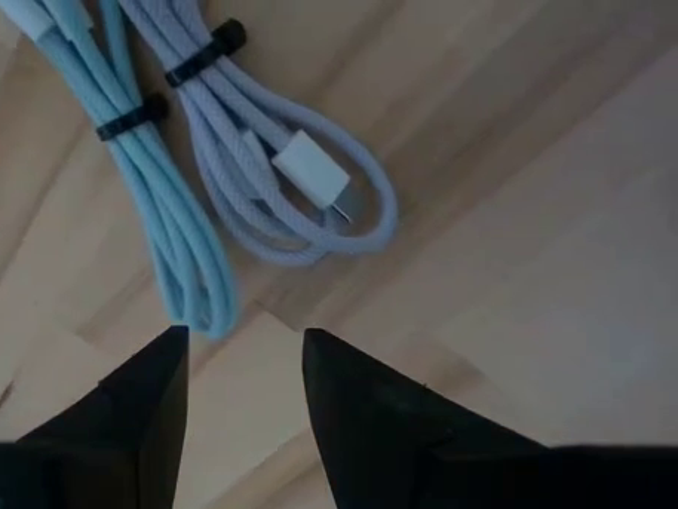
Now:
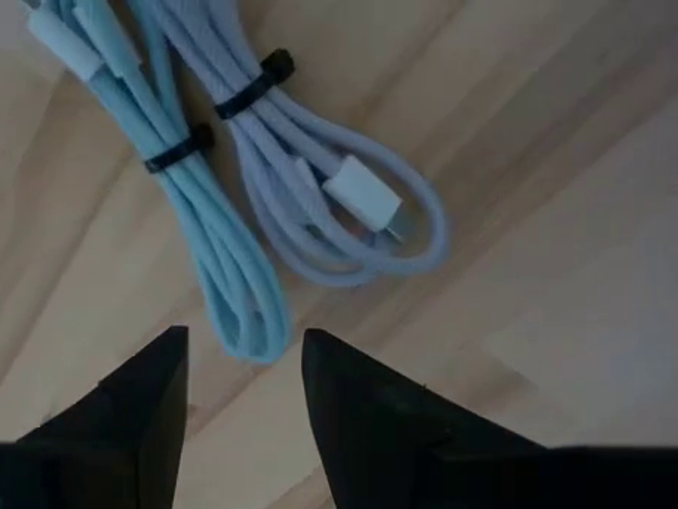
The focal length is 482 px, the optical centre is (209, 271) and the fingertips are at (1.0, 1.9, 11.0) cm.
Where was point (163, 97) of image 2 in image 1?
[116, 62]
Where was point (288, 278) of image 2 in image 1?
[236, 254]
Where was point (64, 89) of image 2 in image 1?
[21, 53]
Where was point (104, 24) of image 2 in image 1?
out of view
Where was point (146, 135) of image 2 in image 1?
[98, 102]
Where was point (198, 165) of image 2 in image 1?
[149, 135]
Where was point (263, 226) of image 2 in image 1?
[211, 198]
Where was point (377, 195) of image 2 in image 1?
[325, 171]
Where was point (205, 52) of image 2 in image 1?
[152, 16]
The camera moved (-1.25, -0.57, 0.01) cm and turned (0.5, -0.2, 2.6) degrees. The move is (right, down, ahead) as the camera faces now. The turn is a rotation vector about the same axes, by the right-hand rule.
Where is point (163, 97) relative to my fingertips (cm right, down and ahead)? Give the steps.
Match in image 1: (116, 62)
Lens distortion: small
With the camera's turn undone = (116, 62) rotated by (-0.5, 0.2, -2.6) degrees = (109, 71)
Parallax in x = 109 - 163 = -54 px
Pixels from centre = 109 - 209 = -100 px
Depth = (focal length · move right - pixels from centre · move ahead) / parallax = (482 · (-1.25) - (-100) · 0.01) / (-54) = (-602.5 - (-1)) / (-54) = -601.5 / (-54) = 11.1 cm
Right of the camera = (x - centre x) · depth / focal length = (163 - 209) · 11.1 / 482 = -1.1 cm
Down from the camera = (y - centre y) · depth / focal length = (97 - 271) · 11.1 / 482 = -4.0 cm
Offset = (right, down, depth) - fingertips = (-1.1, -4.0, 11.1) - (1.0, 1.9, 11.0) = (-2.1, -5.9, 0.1) cm
Would the fingertips close on that exact spot? no
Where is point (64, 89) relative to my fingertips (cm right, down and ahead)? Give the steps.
Match in image 1: (21, 53)
Lens distortion: small
With the camera's turn undone = (21, 53) rotated by (-0.5, 0.2, -2.6) degrees = (14, 67)
Parallax in x = 14 - 64 = -50 px
Pixels from centre = 14 - 209 = -195 px
Depth = (focal length · move right - pixels from centre · move ahead) / parallax = (482 · (-1.25) - (-195) · 0.01) / (-50) = (-602.5 - (-1.95)) / (-50) = -600.55 / (-50) = 12.0 cm
Right of the camera = (x - centre x) · depth / focal length = (64 - 209) · 12.0 / 482 = -3.6 cm
Down from the camera = (y - centre y) · depth / focal length = (89 - 271) · 12.0 / 482 = -4.5 cm
Offset = (right, down, depth) - fingertips = (-3.6, -4.5, 12.0) - (1.0, 1.9, 11.0) = (-4.6, -6.4, 1.0) cm
Would the fingertips close on that exact spot? no
